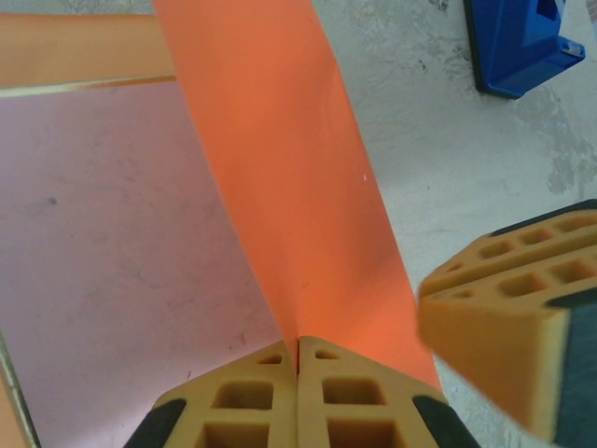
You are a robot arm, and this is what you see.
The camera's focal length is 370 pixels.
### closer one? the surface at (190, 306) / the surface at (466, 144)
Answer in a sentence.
The surface at (190, 306) is closest.

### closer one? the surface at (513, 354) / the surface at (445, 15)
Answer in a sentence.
The surface at (513, 354) is closest.

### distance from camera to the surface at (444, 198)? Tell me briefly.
Roughly 0.295 metres.

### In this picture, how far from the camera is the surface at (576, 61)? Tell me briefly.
Looks like 0.303 metres.

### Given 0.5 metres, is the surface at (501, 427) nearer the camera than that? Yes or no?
yes

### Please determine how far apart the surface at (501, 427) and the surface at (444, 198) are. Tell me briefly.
approx 0.190 metres

